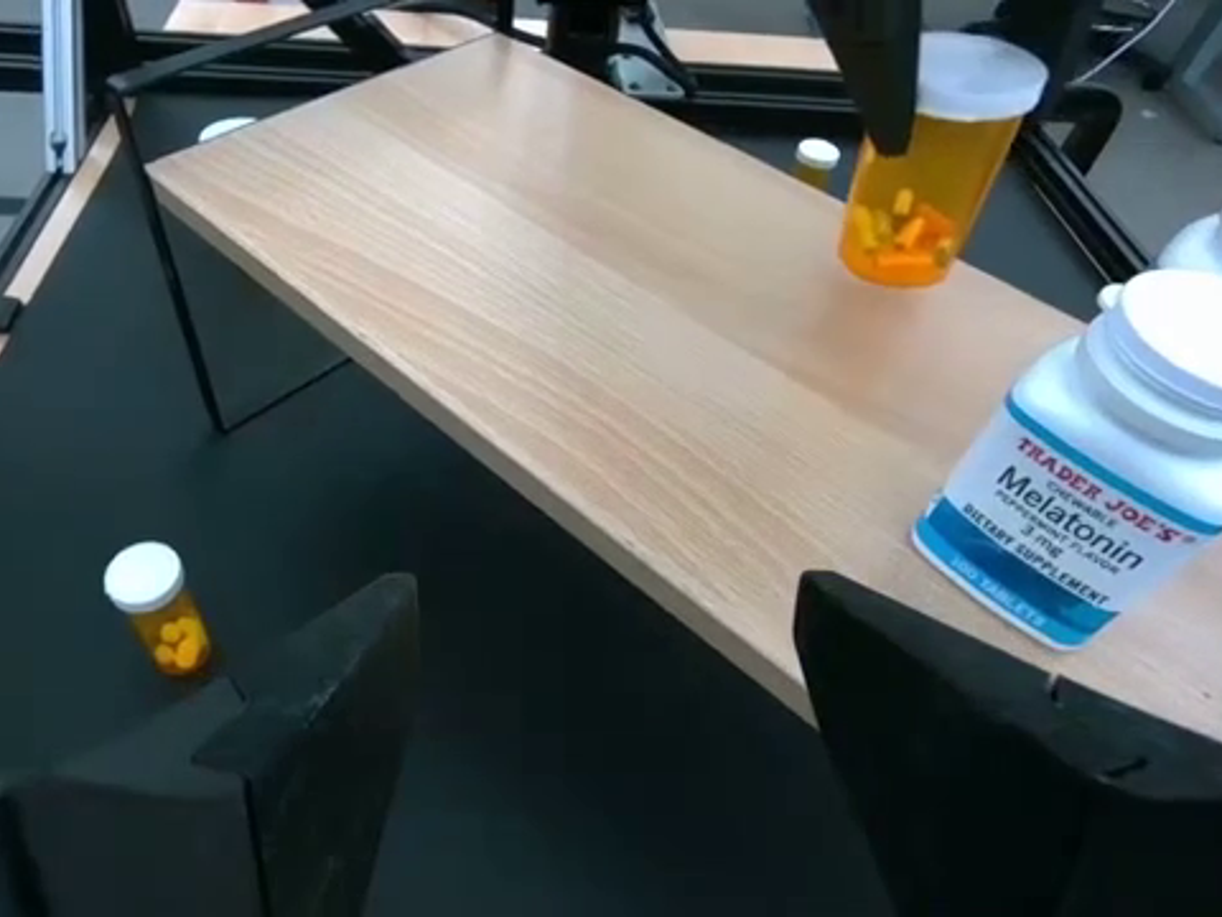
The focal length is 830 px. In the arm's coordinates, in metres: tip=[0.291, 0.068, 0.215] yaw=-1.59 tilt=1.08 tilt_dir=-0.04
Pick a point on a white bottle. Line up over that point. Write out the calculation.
White bottle: at (1118, 462)
Spot straight below the gripper: below the image
Gap right in the image: about 0.112 m
Gap up in the image: about 0.053 m
Image right, in the arm's axes = (cos(yaw), sin(yaw)) = (cos(-1.59), sin(-1.59)) = (-0.019, -1.000)
Image up, in the arm's axes = (-sin(yaw), cos(yaw)) = (1.000, -0.019)
Move = gap right * image right + gap up * image up = 0.112 * (-0.019, -1.000) + 0.053 * (1.000, -0.019) = (0.051, -0.113) m
New position = tip + move = (0.291, 0.068) + (0.051, -0.113) = (0.342, -0.045) m
Distance to move = sqrt(0.051^2 + (-0.113)^2) = 0.124 m
Lined up already (within 0.02 m)? 0.124 >= 0.02, so no
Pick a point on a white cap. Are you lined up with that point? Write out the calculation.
White cap: at (146, 569)
Spot straight below the gripper: below the image
Gap right in the image: about -0.141 m
Gap up in the image: about 0.109 m
Image right, in the arm's axes = (cos(yaw), sin(yaw)) = (cos(-1.59), sin(-1.59)) = (-0.019, -1.000)
Image up, in the arm's axes = (-sin(yaw), cos(yaw)) = (1.000, -0.019)
Move = gap right * image right + gap up * image up = -0.141 * (-0.019, -1.000) + 0.109 * (1.000, -0.019) = (0.112, 0.139) m
New position = tip + move = (0.291, 0.068) + (0.112, 0.139) = (0.403, 0.207) m
Distance to move = sqrt(0.112^2 + 0.139^2) = 0.179 m
Lined up (within 0.02 m)? 0.179 >= 0.02, so no
